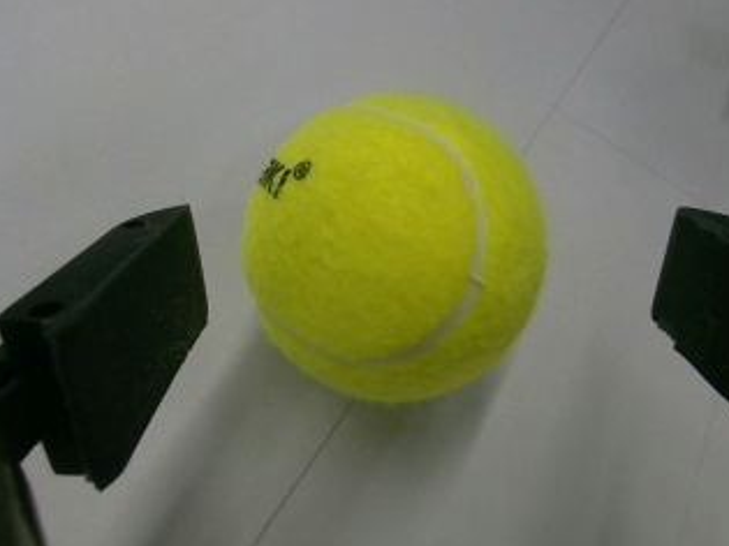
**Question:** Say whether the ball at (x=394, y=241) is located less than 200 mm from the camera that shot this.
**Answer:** Yep

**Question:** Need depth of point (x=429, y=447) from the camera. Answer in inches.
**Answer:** About 5.1 in

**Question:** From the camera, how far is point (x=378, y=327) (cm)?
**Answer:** About 8.6 cm

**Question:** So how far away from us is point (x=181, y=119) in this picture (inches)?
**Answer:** About 6.4 in

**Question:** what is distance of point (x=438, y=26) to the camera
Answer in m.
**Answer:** About 0.199 m

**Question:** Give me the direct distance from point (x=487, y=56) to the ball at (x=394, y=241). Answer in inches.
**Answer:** About 5.8 in

